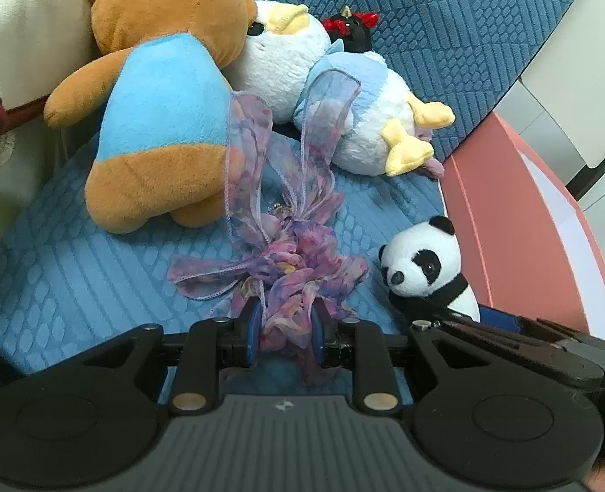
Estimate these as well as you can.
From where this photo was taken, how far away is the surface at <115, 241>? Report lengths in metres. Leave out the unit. 0.176
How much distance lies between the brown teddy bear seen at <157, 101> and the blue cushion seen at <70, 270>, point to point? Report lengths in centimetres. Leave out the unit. 10.8
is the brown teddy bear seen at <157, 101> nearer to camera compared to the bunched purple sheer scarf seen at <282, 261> Yes
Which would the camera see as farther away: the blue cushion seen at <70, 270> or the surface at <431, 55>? surface at <431, 55>
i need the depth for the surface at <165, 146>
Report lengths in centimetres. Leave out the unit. 13.7
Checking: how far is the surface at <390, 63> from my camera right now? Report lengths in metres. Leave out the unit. 0.322
